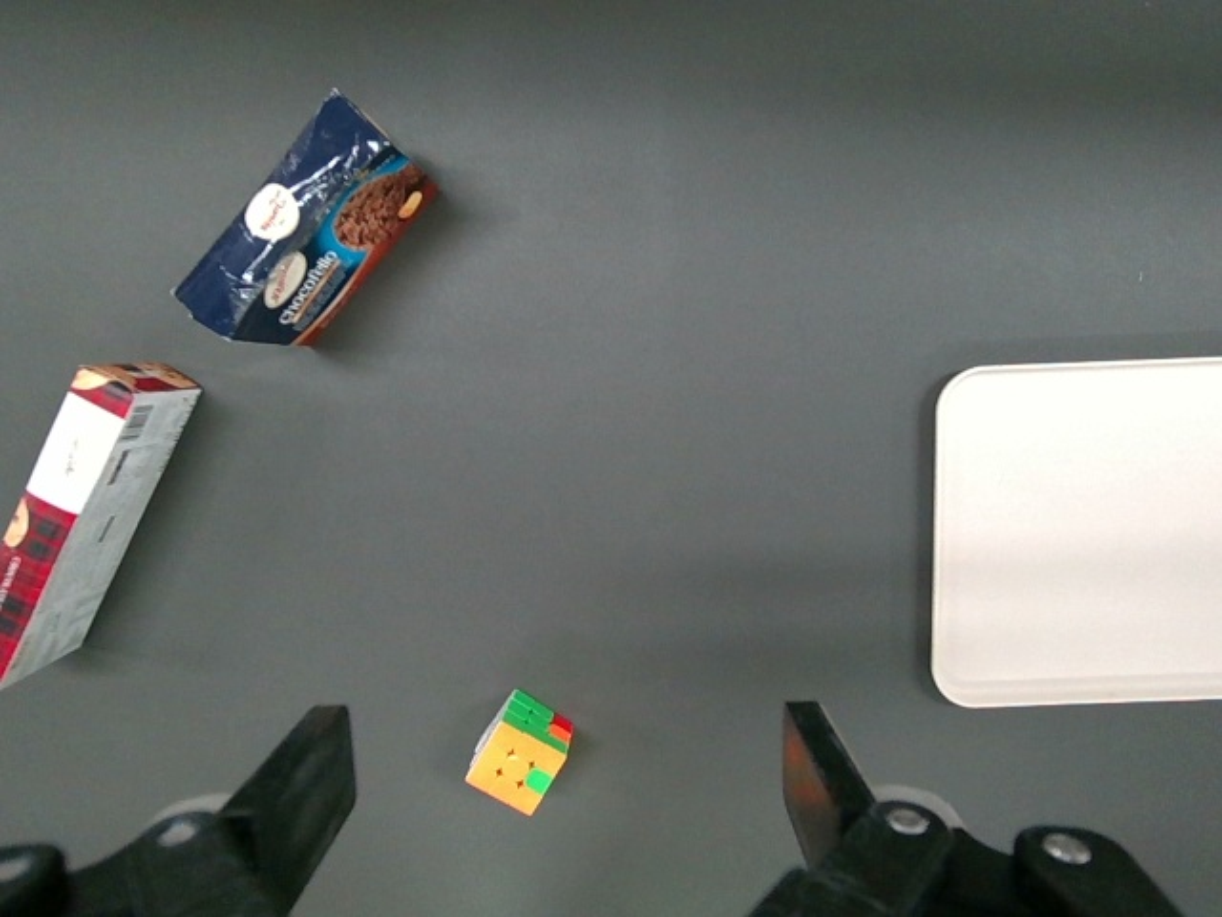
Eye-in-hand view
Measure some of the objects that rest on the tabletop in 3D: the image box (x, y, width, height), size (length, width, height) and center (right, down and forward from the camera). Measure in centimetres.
1. blue cookie package: [174, 90, 265, 256], [15.2, 4.9, 12.2], [-18.8, -14.4, 48.8] cm
2. colorful puzzle cube: [466, 690, 107, 126], [6.5, 5.9, 6.0], [-6.8, 21.5, 56.2] cm

